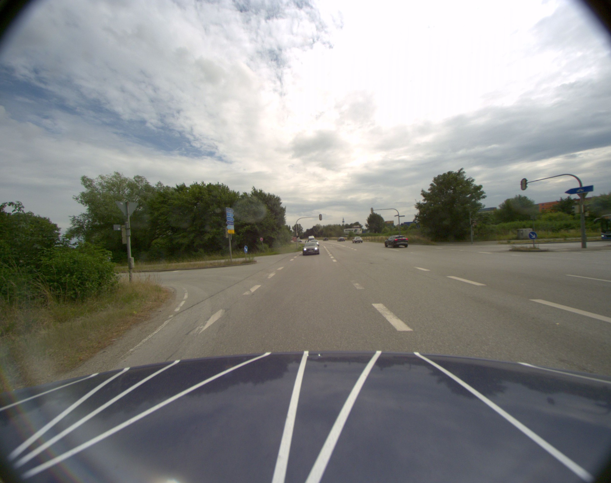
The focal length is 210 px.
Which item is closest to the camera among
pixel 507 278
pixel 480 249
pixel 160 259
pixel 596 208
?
pixel 507 278

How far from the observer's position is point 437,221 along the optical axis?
110ft

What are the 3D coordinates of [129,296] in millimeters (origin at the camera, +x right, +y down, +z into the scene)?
(-5811, 1706, 7030)

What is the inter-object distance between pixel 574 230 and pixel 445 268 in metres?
39.6

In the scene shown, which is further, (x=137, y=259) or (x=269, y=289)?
(x=137, y=259)

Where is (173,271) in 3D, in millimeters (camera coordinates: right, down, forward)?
(-11052, 2303, 17781)

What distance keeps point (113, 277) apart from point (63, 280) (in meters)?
1.43

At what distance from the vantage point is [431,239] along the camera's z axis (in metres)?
29.8

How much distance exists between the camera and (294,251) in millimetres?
33388

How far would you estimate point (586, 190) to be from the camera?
15.2 meters

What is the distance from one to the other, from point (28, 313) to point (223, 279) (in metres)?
6.77

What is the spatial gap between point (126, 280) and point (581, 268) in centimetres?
1871

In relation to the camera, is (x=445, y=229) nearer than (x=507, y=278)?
No

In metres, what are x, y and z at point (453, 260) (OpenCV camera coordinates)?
(8.59, 0.98, 12.53)

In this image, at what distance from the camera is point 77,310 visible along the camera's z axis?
5.33 meters

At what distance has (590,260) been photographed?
10.3 metres

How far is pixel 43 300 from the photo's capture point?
5082 mm

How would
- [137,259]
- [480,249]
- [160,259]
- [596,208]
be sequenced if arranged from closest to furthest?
1. [480,249]
2. [160,259]
3. [137,259]
4. [596,208]

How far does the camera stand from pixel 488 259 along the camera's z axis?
12.3 meters

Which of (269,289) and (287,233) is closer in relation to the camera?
(269,289)

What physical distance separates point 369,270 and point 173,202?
28.4 meters

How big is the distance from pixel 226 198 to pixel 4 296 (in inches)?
1005

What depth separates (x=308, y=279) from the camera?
9.45 m
